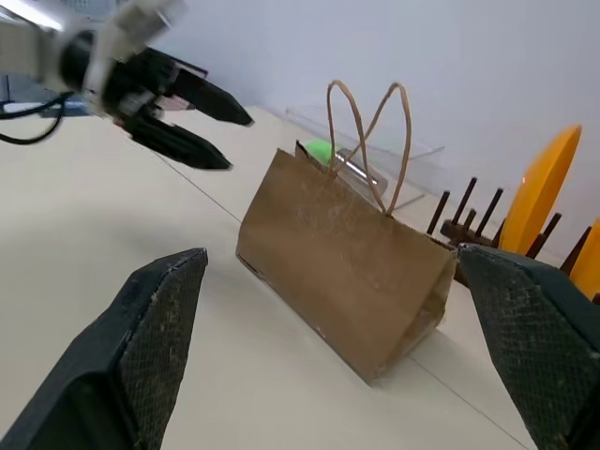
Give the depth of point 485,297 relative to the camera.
88 millimetres
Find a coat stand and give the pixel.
I don't see the coat stand anywhere in the frame.
